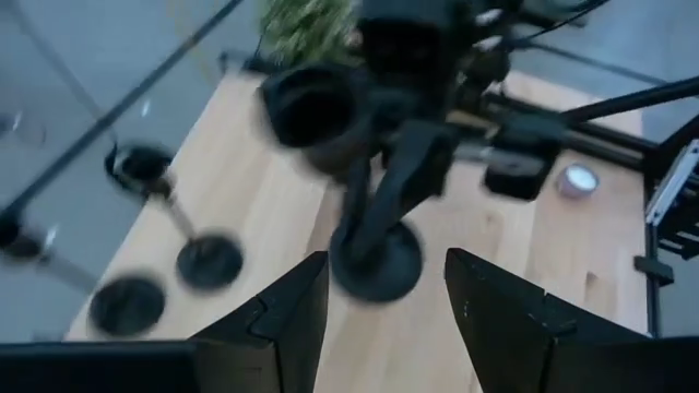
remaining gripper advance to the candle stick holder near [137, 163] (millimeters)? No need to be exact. 140
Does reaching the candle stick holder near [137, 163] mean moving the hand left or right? left
